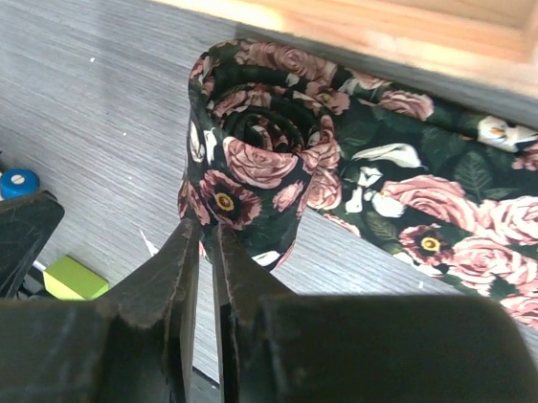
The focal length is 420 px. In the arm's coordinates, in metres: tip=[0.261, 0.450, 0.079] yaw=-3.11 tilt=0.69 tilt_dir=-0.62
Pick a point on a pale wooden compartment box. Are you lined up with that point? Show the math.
Pale wooden compartment box: pixel (495, 14)
Where the gripper would land if lowered straight down: (279, 164)
Offset right in the image ≈ 0.069 m
Offset up in the image ≈ 0.072 m
Image right, in the arm's axes = (cos(yaw), sin(yaw)) = (cos(-3.11), sin(-3.11)) = (-1.000, -0.032)
Image up, in the arm's axes = (-sin(yaw), cos(yaw)) = (0.032, -1.000)
Move = offset right × image right + offset up × image up = 0.069 × (-1.000, -0.032) + 0.072 × (0.032, -1.000) = (-0.067, -0.074) m
Target = tip + move = (0.261, 0.450) + (-0.067, -0.074) = (0.194, 0.376) m
Length of the move = √((-0.067)² + (-0.074)²) = 0.100 m
Lined up (within 0.02 m)? 0.100 ≥ 0.02, so no
